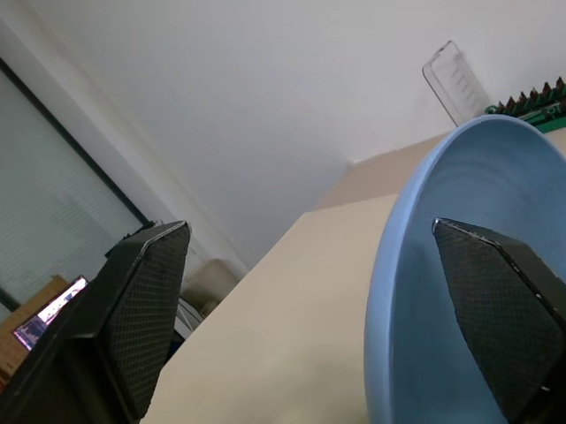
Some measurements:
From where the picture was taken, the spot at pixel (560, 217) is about 16.0 cm away.
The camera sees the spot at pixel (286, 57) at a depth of 81.0 cm.
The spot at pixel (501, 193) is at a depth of 15.1 cm.
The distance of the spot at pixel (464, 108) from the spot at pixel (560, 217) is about 53.4 cm.
